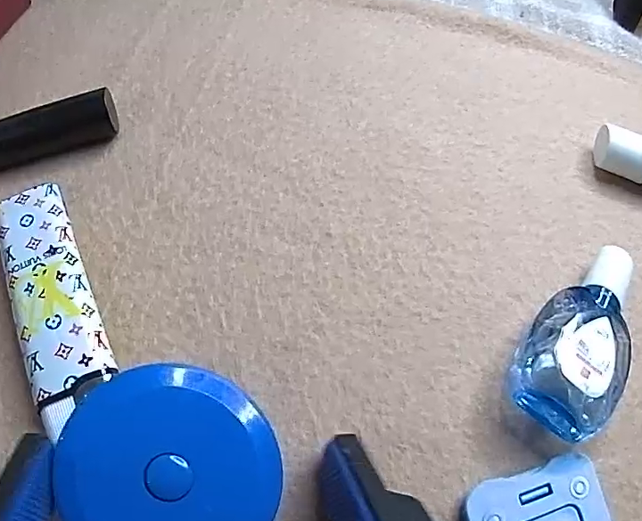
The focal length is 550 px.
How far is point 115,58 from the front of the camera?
0.634 ft

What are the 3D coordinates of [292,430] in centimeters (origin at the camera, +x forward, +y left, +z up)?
(12.9, 0.6, -4.1)

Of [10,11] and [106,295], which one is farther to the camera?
[10,11]

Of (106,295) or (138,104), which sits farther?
(138,104)

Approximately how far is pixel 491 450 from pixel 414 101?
0.115m

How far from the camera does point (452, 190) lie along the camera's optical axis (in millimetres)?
165

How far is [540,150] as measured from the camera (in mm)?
175

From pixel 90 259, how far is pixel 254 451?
78 mm

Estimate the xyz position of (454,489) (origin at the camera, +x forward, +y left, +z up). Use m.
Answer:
(0.123, -0.035, -0.054)

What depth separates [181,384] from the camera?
0.111 meters

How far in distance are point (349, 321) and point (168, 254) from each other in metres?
0.054

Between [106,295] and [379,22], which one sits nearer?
[106,295]

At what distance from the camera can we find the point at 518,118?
18.2 centimetres

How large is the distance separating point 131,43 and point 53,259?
107 millimetres

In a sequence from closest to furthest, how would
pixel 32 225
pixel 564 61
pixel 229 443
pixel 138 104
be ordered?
pixel 229 443 → pixel 32 225 → pixel 138 104 → pixel 564 61

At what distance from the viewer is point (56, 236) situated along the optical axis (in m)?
0.141

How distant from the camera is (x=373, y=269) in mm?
151

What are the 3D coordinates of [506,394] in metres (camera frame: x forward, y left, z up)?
(0.135, -0.050, -0.033)

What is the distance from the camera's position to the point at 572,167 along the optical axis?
172mm

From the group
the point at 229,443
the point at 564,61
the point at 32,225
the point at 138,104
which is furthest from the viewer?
the point at 564,61

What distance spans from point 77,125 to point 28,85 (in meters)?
0.051

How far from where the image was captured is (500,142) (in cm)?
17.6

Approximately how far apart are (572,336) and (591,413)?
0.019 meters
